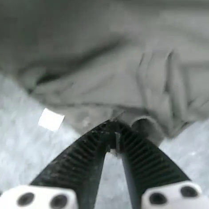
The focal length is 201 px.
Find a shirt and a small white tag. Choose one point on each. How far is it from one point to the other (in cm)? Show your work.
Shirt: at (136, 80), depth: about 15.6 cm
Small white tag: at (50, 120), depth: about 17.8 cm
Offset across the image: about 8.1 cm
Depth offset = 17.8 - 15.6 = 2.2 cm
Straight-line distance = sqrt(offset across the image^2 + depth offset^2) = sqrt(8.1^2 + 2.2^2) = 8.4 cm
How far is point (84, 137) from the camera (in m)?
0.11
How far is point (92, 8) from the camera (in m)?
0.14
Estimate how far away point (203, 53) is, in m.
0.15
